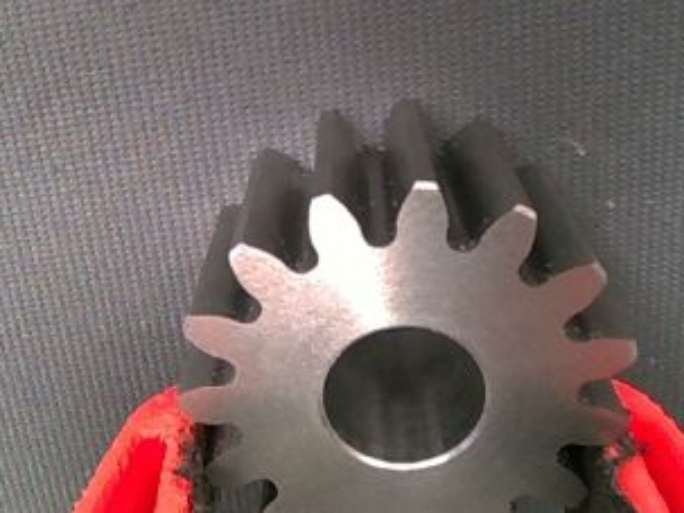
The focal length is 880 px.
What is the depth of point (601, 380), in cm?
8.5
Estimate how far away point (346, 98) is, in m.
0.092
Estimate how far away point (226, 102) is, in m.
0.092
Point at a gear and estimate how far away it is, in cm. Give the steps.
Position in the image: (384, 301)
Opposite edges: (211, 469), (557, 240)
Size in pixels = √((557 - 211)² + (469 - 240)²) = 415 px
True size ≈ 3.9 cm
Distance = focal length × true size / size in pixels = 880 × 3.9 / 415 = 8.3 cm
